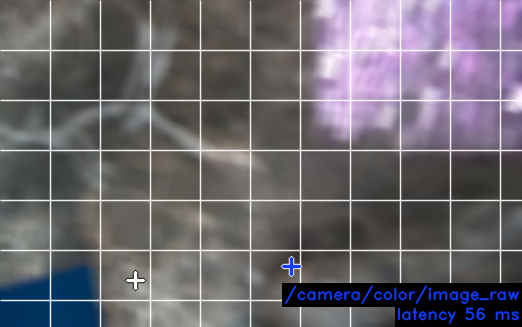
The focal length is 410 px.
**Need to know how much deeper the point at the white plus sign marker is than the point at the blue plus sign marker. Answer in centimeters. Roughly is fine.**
Estimated 3 centimetres.

